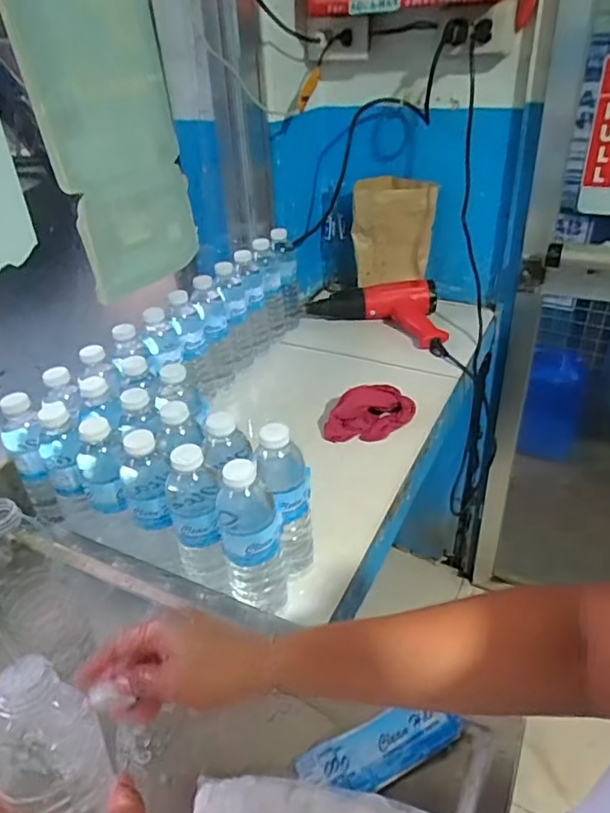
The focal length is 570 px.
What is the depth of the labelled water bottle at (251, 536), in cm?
59.4
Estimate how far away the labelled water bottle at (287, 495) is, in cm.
63.2
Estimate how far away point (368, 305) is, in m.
1.12
